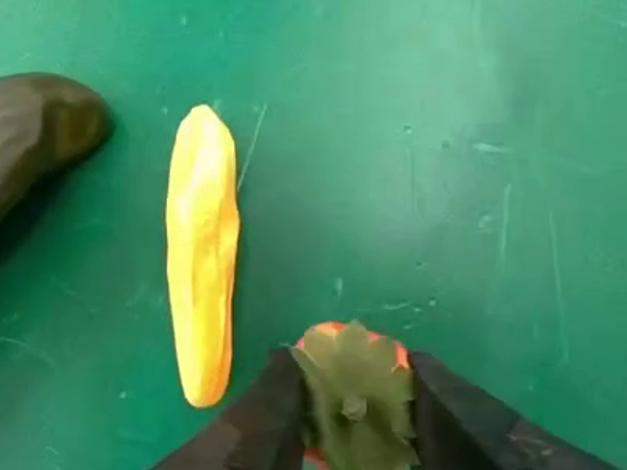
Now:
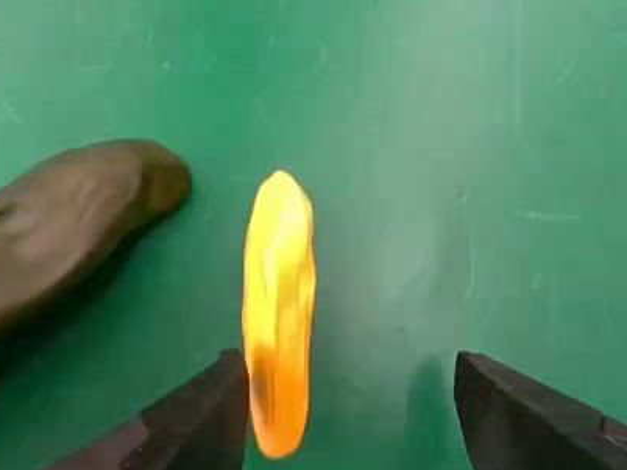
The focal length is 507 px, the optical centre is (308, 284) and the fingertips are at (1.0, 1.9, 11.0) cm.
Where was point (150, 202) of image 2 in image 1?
[57, 146]
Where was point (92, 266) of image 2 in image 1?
out of view
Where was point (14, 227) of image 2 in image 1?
out of view
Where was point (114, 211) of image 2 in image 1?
[13, 159]
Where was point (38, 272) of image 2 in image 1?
out of view
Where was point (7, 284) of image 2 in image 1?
out of view
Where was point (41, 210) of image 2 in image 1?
out of view
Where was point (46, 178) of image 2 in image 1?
out of view
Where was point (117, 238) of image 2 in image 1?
[26, 185]
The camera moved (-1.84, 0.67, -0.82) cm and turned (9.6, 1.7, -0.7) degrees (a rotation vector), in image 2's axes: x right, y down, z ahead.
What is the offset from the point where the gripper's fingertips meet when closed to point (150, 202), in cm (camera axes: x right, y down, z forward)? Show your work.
Same point in image 1: (57, 146)
Lens distortion: small
Corrected for the turn = (57, 146) rotated by (-9.6, -1.7, 0.7) degrees = (47, 230)
Parallax in x = 47 − 150 = -103 px
Pixels from centre = 47 − 308 = -261 px
Depth = (focal length × move right − pixels from centre × move ahead) ÷ parallax = (507 × (-1.84) − (-261) × (-0.82)) ÷ (-103) = (-932.88 − 214.02) ÷ (-103) = -1146.9 ÷ (-103) = 11.1 cm
Right of the camera = (x − centre x) × depth ÷ focal length = (150 − 308) × 11.1 ÷ 507 = -3.5 cm
Down from the camera = (y − centre y) × depth ÷ focal length = (202 − 284) × 11.1 ÷ 507 = -1.8 cm
From the fingertips = (right, down, depth) − fingertips = (-3.5, -1.8, 11.1) − (1.0, 1.9, 11.0) = (-4.5, -3.7, 0.1) cm
Is that point where the fingertips would close? no
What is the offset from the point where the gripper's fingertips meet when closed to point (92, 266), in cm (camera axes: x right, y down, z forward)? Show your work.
Same point in image 1: out of view, so can't triangulate
Depth by eye ≈ 10.4 cm
Right of the camera = (x − centre x) × depth ÷ focal length = (92 − 308) × 10.4 ÷ 507 = -4.4 cm
Down from the camera = (y − centre y) × depth ÷ focal length = (266 − 284) × 10.4 ÷ 507 = -0.4 cm
From the fingertips = (right, down, depth) − fingertips = (-4.4, -0.4, 10.4) − (1.0, 1.9, 11.0) = (-5.4, -2.3, -0.6) cm
Is that point where the fingertips would close? no
